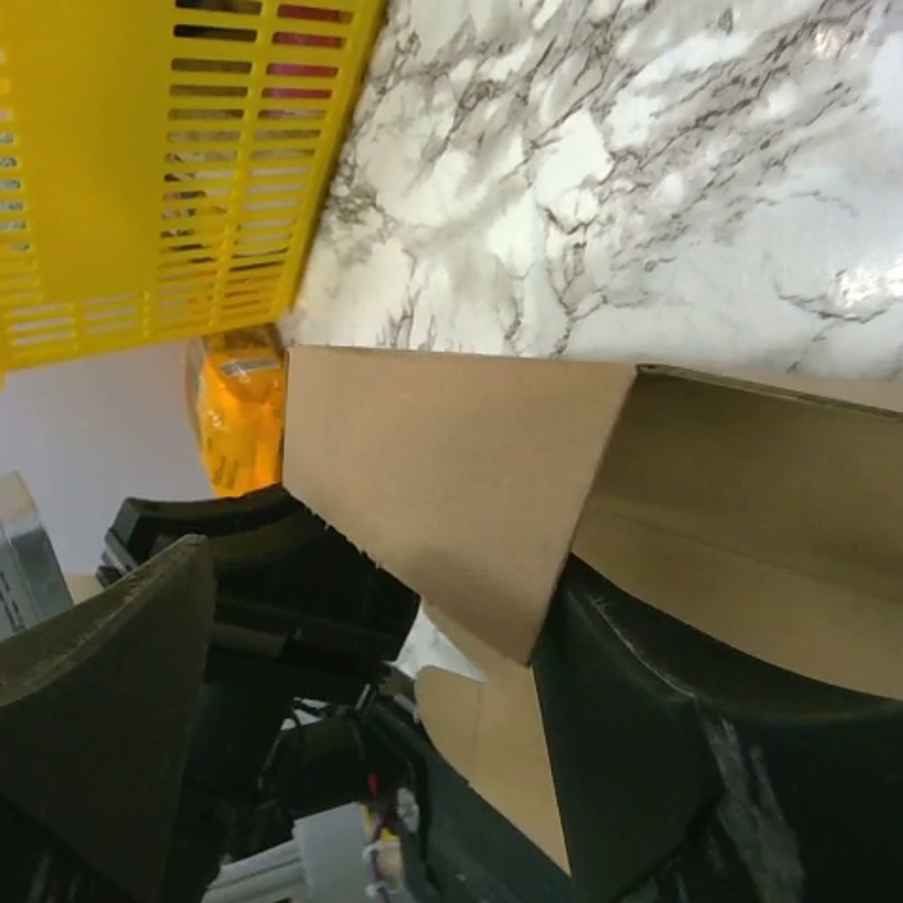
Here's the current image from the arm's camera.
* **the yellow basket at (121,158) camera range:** 40.2 cm
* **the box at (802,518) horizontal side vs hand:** right
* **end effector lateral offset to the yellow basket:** left 14.2 cm
